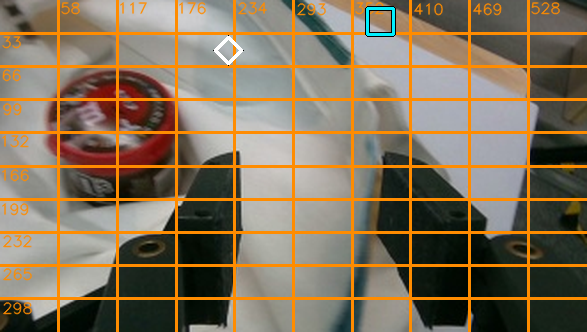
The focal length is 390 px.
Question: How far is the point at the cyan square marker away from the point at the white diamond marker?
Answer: 28.7 cm

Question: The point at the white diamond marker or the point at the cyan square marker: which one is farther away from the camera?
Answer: the point at the cyan square marker

